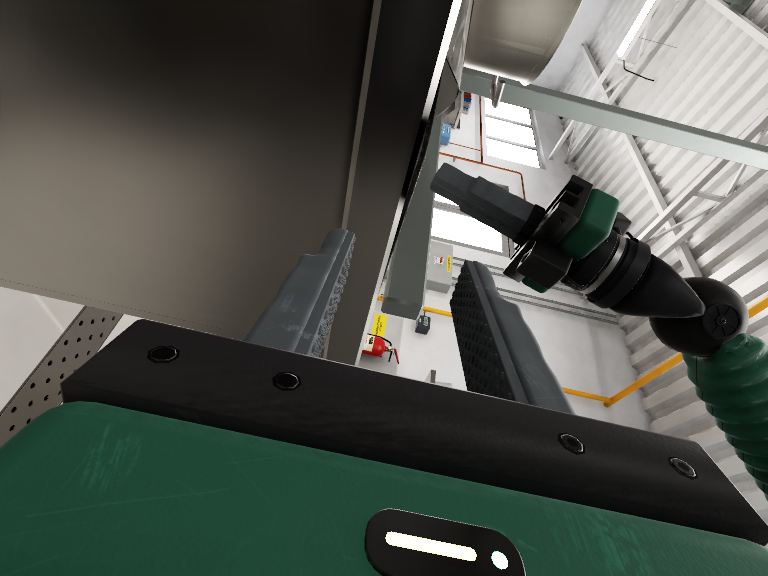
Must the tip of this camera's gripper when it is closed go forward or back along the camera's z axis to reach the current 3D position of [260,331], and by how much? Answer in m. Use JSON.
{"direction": "back", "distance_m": 0.089}

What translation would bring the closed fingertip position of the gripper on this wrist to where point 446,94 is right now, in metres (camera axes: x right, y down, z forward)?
(0.035, -0.127, 0.097)

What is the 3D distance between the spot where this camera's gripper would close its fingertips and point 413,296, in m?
0.419

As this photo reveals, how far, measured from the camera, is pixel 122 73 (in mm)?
251

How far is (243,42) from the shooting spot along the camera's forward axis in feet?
0.744

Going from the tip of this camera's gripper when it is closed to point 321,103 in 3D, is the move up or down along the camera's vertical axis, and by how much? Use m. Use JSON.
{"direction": "up", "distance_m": 0.104}

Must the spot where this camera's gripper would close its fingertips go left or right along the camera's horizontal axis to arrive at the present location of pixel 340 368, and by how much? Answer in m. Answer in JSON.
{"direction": "left", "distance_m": 0.017}

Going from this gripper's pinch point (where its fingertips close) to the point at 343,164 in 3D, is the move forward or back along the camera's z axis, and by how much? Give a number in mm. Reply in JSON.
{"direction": "forward", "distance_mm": 92}

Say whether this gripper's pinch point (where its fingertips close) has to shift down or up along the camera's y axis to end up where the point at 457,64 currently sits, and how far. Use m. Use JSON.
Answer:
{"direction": "up", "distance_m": 0.137}

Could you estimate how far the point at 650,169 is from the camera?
3.960m

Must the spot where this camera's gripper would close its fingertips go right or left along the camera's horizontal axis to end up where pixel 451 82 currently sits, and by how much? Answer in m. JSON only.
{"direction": "right", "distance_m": 0.038}

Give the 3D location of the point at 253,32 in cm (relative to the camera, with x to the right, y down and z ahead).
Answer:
(-7.2, -14.0, 22.2)

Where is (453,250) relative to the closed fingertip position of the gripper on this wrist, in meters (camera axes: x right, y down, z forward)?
(0.667, -0.357, 3.754)

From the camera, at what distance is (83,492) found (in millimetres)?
44

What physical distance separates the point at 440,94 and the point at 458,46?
0.031m

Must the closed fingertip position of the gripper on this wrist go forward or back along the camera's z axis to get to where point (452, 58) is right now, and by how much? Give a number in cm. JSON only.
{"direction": "forward", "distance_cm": 7.8}

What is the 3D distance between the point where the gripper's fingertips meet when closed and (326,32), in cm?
13.8

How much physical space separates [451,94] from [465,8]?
6.6 cm

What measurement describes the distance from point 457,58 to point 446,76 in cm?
2.8

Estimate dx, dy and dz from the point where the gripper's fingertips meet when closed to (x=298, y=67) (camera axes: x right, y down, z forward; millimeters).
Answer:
(-58, -118, 48)
